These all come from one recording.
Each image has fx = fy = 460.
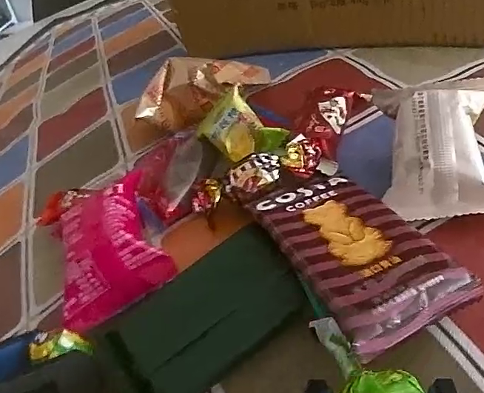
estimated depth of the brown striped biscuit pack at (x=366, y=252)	0.138 m
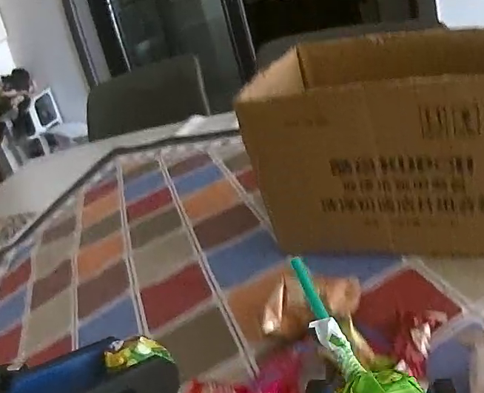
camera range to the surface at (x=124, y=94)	1.105 m
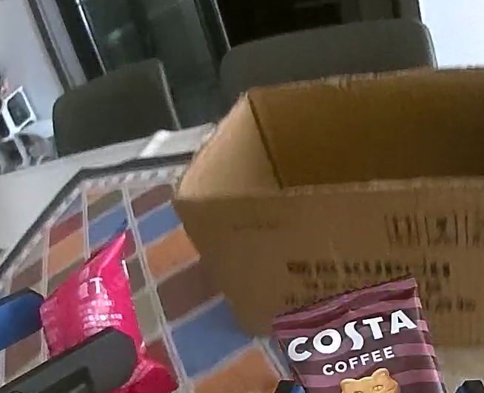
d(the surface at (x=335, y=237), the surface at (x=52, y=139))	1.992 m
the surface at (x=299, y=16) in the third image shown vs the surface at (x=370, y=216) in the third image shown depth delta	3.019 m
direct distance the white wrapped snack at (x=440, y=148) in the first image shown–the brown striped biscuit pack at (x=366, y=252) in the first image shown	0.051 m
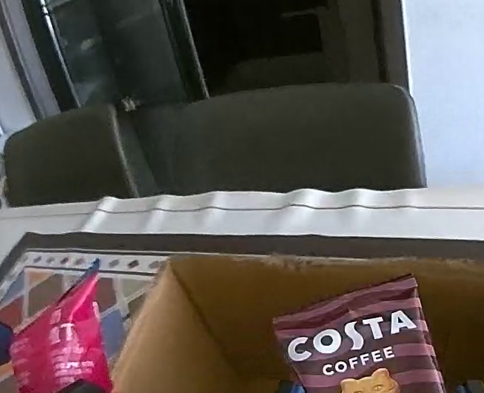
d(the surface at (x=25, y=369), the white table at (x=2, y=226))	0.823 m
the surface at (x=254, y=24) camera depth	3.257 m
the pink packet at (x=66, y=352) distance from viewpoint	0.140 m
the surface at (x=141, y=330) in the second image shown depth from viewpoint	0.388 m
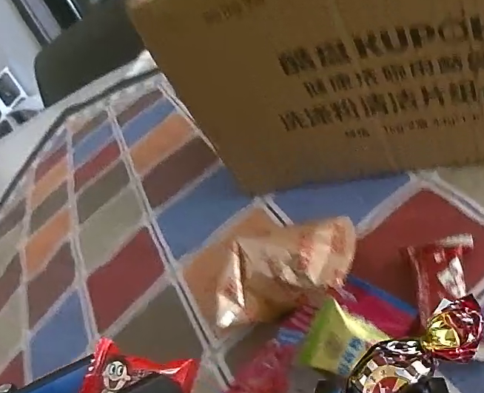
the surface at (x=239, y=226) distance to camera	0.289 m
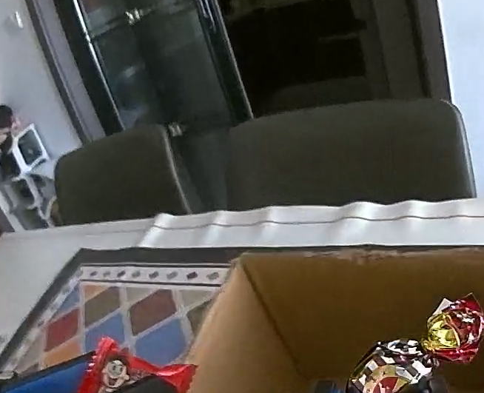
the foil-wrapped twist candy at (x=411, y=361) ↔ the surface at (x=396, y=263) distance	0.163 m
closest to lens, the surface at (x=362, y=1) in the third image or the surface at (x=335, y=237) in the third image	the surface at (x=335, y=237) in the third image
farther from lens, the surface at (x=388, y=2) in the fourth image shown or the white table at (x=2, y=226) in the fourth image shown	the surface at (x=388, y=2) in the fourth image shown
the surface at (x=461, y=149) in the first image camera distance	0.152 m
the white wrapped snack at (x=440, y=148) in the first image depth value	0.154 m
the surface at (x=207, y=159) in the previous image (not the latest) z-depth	0.374 m
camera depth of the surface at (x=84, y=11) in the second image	1.938 m
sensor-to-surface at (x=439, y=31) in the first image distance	0.249 m
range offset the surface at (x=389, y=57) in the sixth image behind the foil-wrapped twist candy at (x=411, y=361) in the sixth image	1.314 m
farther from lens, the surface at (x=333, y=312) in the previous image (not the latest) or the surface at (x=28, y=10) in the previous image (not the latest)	the surface at (x=28, y=10) in the previous image (not the latest)
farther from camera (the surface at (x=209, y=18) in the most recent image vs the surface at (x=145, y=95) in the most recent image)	the surface at (x=145, y=95) in the most recent image
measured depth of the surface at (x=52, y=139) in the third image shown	1.983 m
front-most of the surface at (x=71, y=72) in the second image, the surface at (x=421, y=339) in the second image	the surface at (x=421, y=339) in the second image
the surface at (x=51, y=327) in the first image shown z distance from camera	0.193 m
